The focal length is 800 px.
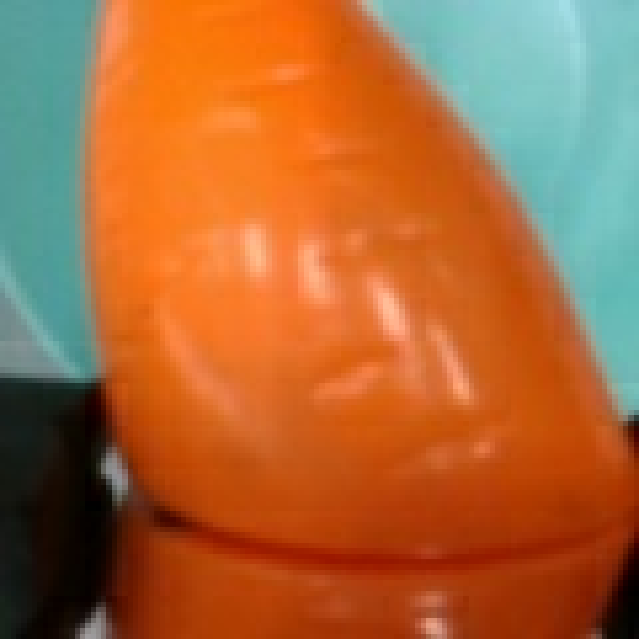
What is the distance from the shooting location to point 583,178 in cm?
15.5

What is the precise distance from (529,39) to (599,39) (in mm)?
12

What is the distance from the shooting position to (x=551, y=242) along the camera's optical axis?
0.516ft

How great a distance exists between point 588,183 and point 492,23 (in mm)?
35

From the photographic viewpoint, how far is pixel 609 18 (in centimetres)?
14.9

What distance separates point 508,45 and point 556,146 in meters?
0.02

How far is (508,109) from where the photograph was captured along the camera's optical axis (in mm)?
153

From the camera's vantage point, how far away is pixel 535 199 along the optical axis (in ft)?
0.51

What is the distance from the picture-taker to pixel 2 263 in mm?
117

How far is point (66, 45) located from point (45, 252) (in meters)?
0.04

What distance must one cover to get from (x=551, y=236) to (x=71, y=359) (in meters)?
0.09

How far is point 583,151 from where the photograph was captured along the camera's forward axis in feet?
0.51

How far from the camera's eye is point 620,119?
152 millimetres

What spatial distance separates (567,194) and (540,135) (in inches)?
0.48

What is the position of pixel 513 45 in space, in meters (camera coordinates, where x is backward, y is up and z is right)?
(-0.151, 0.056, 0.031)

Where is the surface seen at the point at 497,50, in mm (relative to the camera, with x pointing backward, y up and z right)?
(-152, 55, 28)

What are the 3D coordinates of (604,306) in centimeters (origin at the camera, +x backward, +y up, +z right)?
(-14.9, 0.7, 4.8)

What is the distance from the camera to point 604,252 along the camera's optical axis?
0.15 m
